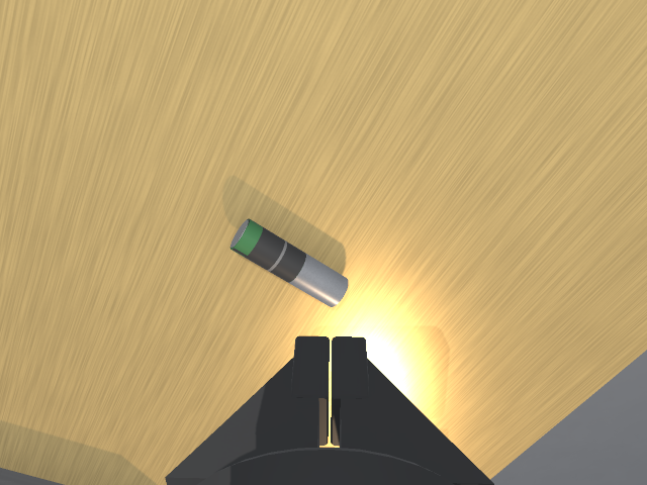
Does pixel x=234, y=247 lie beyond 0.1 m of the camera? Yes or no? yes
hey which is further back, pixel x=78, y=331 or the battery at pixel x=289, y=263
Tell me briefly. Pixel x=78, y=331 is farther.
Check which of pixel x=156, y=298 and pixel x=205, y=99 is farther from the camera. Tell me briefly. Probably pixel x=156, y=298.
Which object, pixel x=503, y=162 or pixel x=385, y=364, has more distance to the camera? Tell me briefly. Farther: pixel x=385, y=364
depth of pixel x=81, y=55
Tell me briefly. About 0.177 m from the camera.
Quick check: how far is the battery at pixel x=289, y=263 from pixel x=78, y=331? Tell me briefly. roughly 0.116 m
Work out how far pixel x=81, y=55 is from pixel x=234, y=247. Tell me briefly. Roughly 0.085 m in a straight line.
